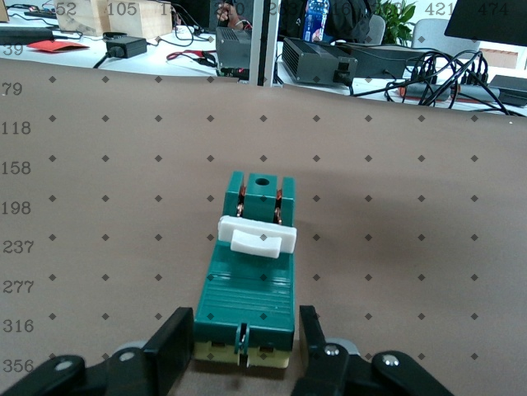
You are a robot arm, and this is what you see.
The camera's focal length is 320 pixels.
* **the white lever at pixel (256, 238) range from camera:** 14.6 centimeters
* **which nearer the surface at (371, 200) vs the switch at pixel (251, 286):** The switch at pixel (251, 286)
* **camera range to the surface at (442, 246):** 23.1 centimeters
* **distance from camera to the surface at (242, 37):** 70.8 centimeters
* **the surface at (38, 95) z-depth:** 42.1 centimeters
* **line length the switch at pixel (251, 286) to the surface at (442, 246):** 16.0 centimeters
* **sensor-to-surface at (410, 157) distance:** 36.4 centimeters
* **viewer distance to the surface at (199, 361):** 14.3 centimeters
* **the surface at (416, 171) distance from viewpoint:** 33.3 centimeters
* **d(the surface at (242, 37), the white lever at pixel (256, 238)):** 68.2 centimeters
